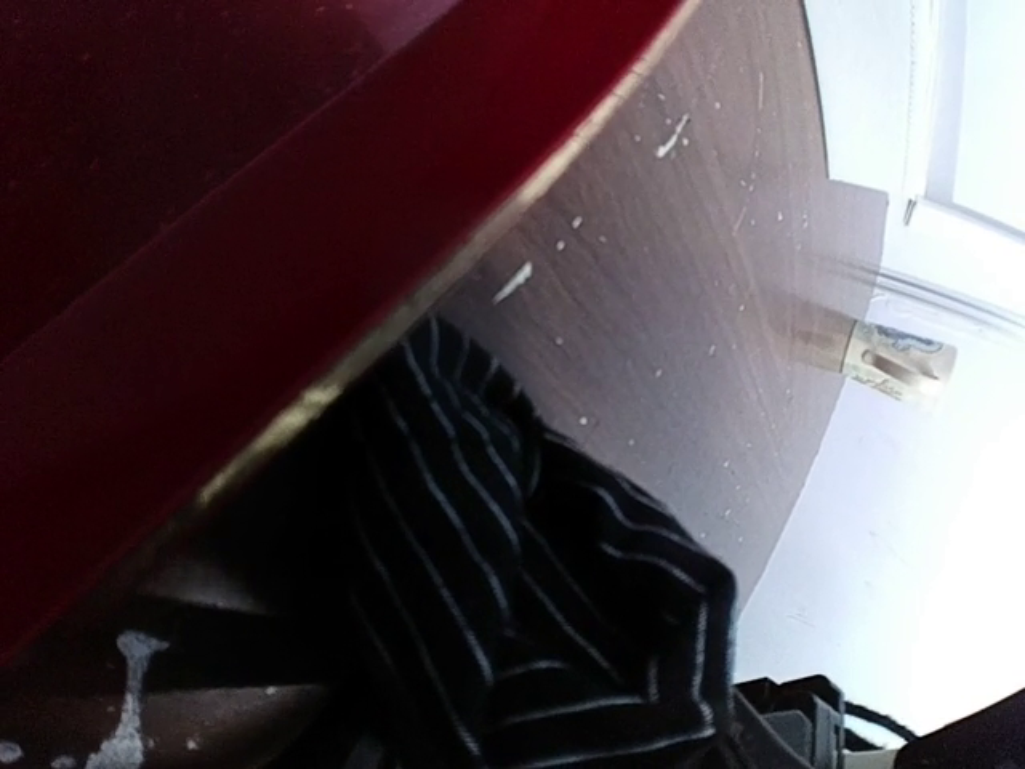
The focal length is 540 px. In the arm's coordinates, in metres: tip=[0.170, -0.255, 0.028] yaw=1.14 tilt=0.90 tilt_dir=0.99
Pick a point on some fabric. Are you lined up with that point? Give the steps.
Fabric: at (542, 620)
Spot straight below the gripper: (450, 617)
Error right in the picture ≈ -0.009 m, ignoring height (the point only appears right of the landing spot because of the viewpoint)
Error up in the picture ≈ 0.037 m
Picture right, in the arm's axes = (cos(yaw), sin(yaw)) = (cos(1.14), sin(1.14)) = (0.418, 0.909)
Picture up, in the arm's axes = (-sin(yaw), cos(yaw)) = (-0.909, 0.418)
Move = error right * picture right + error up * picture up = -0.009 * (0.418, 0.909) + 0.037 * (-0.909, 0.418) = (-0.037, 0.007) m
Target = tip + move = (0.170, -0.255) + (-0.037, 0.007) = (0.133, -0.248) m
Length of the move = sqrt((-0.037)^2 + 0.007^2) = 0.038 m
Lined up (within 0.02 m)? 0.038 >= 0.02, so no
